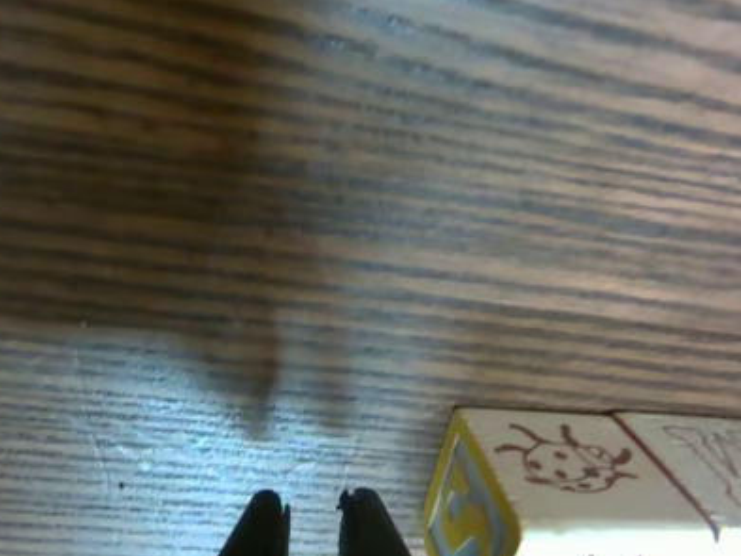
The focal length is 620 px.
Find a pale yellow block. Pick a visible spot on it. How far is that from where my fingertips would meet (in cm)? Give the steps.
Where the fingertips would meet: at (299, 523), depth ≈ 9.5 cm
Pale yellow block: at (570, 541), depth ≈ 8.3 cm
Ahead = object depth − fingertip depth = 8.3 − 9.5 = -1.2 cm
Right of the fingertips ≈ 3.7 cm
Down from the fingertips ≈ -0.1 cm
Straight-line distance = √(ahead² + right² + down²) = √((-1.2)² + 3.7² + (-0.1)²) = 3.9 cm
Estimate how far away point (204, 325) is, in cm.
9.6
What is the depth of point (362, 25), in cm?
7.9
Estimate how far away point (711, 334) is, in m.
0.11
